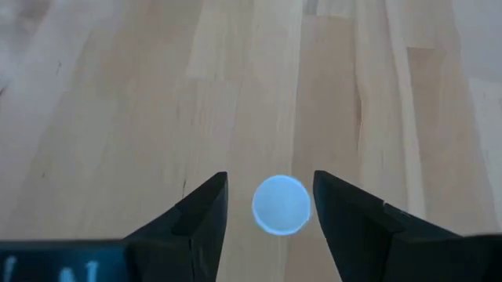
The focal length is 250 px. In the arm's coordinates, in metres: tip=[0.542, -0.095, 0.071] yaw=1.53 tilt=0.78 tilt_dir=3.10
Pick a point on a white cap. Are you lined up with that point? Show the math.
White cap: at (281, 199)
Going straight down, the gripper lands at: (271, 187)
Error right in the image ≈ 0.004 m
Error up in the image ≈ -0.006 m
Image right, in the arm's axes = (cos(yaw), sin(yaw)) = (cos(1.53), sin(1.53)) = (0.041, 0.999)
Image up, in the arm's axes = (-sin(yaw), cos(yaw)) = (-0.999, 0.041)
Move = error right × image right + error up × image up = 0.004 × (0.041, 0.999) + (-0.006) × (-0.999, 0.041) = (0.006, 0.004) m
New position = tip + move = (0.542, -0.095) + (0.006, 0.004) = (0.548, -0.091) m
Distance to move = √(0.006² + 0.004²) = 0.007 m
Lined up (within 0.02 m)? 0.007 < 0.02, so yes
